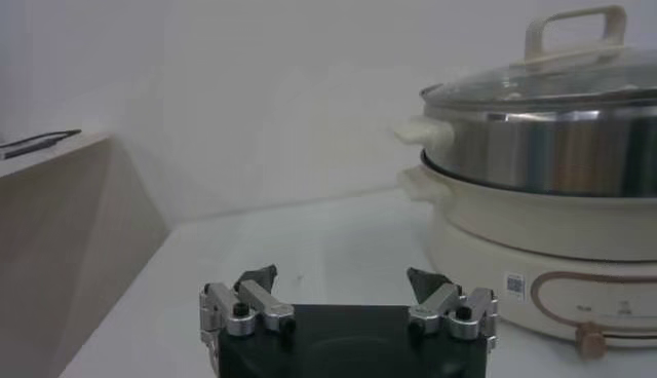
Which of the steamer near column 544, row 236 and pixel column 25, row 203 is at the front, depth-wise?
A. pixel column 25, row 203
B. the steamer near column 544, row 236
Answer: B.
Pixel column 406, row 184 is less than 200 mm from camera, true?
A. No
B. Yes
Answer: A.
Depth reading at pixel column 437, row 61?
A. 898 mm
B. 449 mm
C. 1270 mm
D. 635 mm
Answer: D.
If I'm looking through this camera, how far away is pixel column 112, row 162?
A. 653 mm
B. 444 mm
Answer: A.
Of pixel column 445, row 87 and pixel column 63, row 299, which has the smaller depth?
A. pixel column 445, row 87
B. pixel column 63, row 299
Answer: A.
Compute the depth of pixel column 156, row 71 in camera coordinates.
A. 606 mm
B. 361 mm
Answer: A.
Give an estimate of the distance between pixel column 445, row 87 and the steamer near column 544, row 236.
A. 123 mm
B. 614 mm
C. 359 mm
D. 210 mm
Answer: D.
